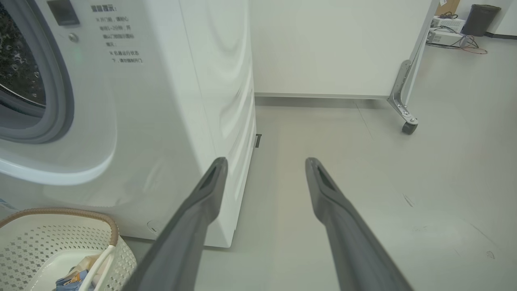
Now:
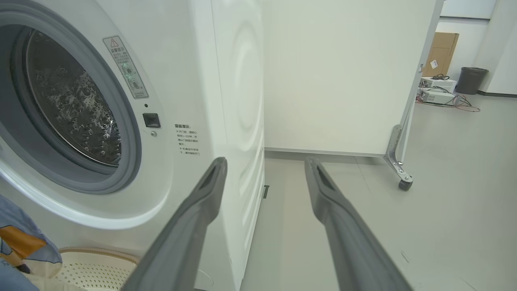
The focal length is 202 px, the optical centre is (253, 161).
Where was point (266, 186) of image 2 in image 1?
[258, 134]
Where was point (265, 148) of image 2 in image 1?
[256, 94]
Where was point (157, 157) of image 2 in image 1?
[89, 77]
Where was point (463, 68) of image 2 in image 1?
[473, 6]
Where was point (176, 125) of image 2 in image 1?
[93, 8]
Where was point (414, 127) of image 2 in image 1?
[419, 69]
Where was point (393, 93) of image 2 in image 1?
[405, 19]
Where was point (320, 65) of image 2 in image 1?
out of view
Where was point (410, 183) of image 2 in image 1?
[415, 126]
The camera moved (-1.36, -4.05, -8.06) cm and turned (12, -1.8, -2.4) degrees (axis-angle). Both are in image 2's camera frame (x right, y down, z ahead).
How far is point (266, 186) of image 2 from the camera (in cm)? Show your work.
In image 1: (258, 134)
Lens distortion: small
With the camera's turn undone = (258, 134) rotated by (-12, 1.8, 2.4) degrees = (265, 177)
Parallax in y = 177 − 186 = -9 px, too small to triangulate
Estimated depth ≈ 87.1 cm
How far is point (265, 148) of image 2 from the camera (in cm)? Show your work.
In image 1: (256, 94)
Lens distortion: small
With the camera's turn undone = (256, 94) rotated by (-12, 1.8, 2.4) degrees = (264, 139)
Parallax in y = 139 − 148 = -9 px, too small to triangulate
Estimated depth ≈ 101.0 cm
